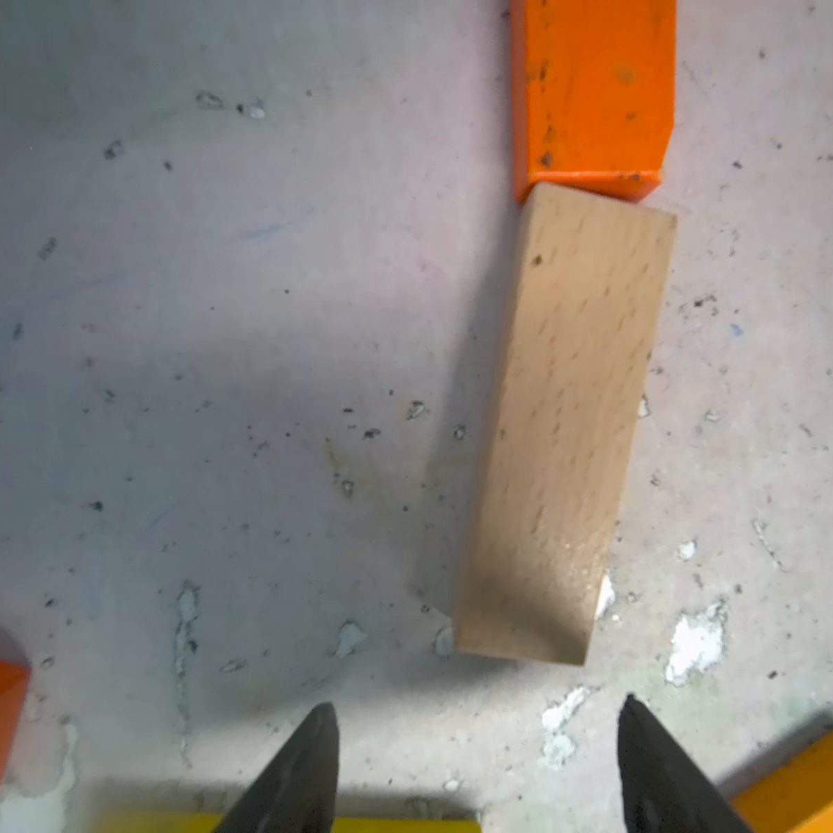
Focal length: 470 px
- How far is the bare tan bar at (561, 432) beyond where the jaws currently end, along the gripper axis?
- approximately 2.1 centimetres
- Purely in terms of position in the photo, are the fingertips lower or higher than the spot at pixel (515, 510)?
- lower
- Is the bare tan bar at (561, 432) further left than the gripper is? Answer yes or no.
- no
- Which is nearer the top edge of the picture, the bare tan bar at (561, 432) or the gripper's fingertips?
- the bare tan bar at (561, 432)
